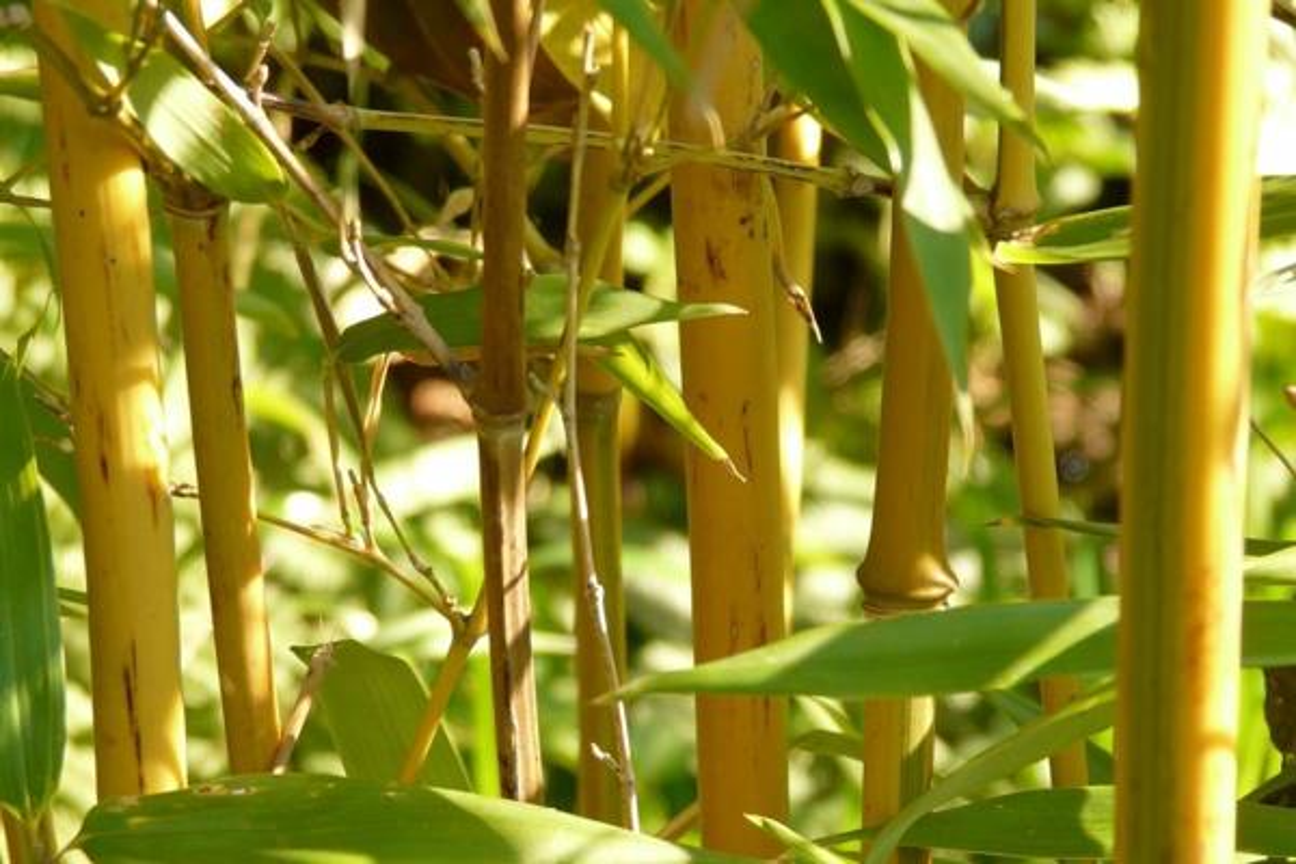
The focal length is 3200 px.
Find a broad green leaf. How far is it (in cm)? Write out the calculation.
Pixel: (541, 316)
Edge pixels: (342, 333), (735, 307)
Span in the image = sqrt((735 - 342)**2 + (333 - 307)**2) = 394 px
Actual span ~ 12.7 cm
Distance from the camera = focal length * actual span / span in the image = 3200 * 12.7 / 394 = 103.1 cm
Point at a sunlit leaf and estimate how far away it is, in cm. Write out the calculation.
Pixel: (381, 716)
Edge pixels: (318, 646), (459, 789)
Span in the image = sqrt((459 - 318)**2 + (789 - 646)**2) = 201 px
Actual span ~ 7.2 cm
Distance from the camera = focal length * actual span / span in the image = 3200 * 7.2 / 201 = 114.6 cm
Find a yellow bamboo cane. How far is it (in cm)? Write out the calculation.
Pixel: (599, 469)
Edge pixels: (599, 819), (618, 29)
Span in the image = sqrt((618 - 599)**2 + (819 - 29)**2) = 790 px
Actual span ~ 29.9 cm
Distance from the camera = focal length * actual span / span in the image = 3200 * 29.9 / 790 = 121.1 cm
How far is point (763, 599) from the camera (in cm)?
109.5
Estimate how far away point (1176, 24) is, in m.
0.803
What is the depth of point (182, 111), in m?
0.973
